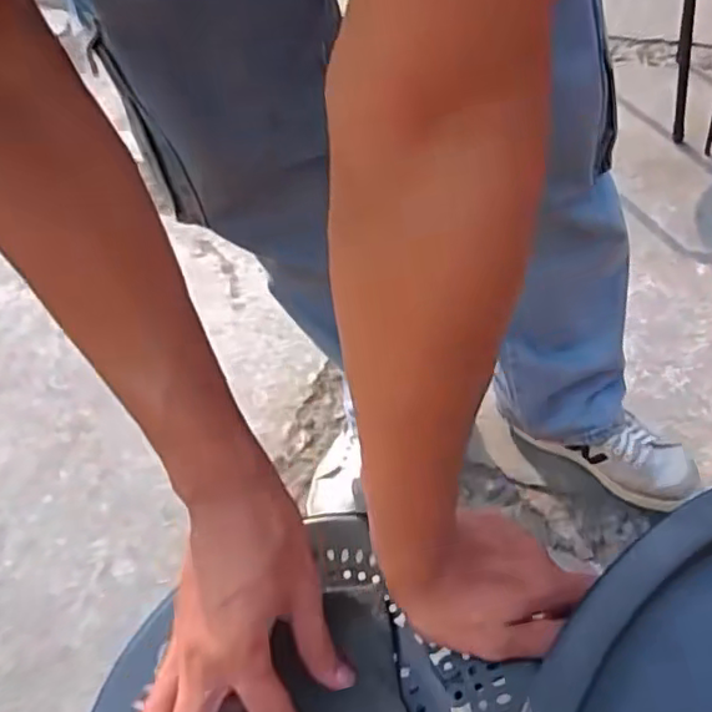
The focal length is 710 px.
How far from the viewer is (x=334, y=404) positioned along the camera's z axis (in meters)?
1.11

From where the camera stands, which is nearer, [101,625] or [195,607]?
[195,607]

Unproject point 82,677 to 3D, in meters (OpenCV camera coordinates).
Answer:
(-0.319, 0.396, 0.966)

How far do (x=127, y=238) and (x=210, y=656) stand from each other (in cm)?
22.3

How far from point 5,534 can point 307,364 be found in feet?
1.55

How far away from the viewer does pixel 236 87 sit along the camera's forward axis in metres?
0.61

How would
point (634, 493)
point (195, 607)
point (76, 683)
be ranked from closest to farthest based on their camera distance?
point (195, 607) < point (634, 493) < point (76, 683)

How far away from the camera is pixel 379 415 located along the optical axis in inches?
13.34

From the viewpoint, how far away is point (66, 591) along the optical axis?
3.419ft

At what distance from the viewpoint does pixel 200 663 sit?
404 mm

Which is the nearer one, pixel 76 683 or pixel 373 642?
pixel 373 642

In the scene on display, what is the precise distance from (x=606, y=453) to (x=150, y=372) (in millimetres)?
630

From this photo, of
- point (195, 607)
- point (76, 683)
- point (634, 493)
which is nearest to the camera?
point (195, 607)

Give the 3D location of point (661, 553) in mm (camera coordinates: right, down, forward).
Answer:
(174, 112, 375)

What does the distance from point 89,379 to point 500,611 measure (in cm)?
95.7

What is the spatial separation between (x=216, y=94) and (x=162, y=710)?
44.7 centimetres

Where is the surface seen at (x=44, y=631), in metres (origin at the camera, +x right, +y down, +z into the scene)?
(-0.381, 0.353, 1.015)

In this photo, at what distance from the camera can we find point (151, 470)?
1115mm

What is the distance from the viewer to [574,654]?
36.1 cm

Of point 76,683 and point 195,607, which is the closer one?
point 195,607

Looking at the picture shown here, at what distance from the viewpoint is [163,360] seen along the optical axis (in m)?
0.41

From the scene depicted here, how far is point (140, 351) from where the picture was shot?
1.350 ft

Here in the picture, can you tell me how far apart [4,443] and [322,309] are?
0.65m
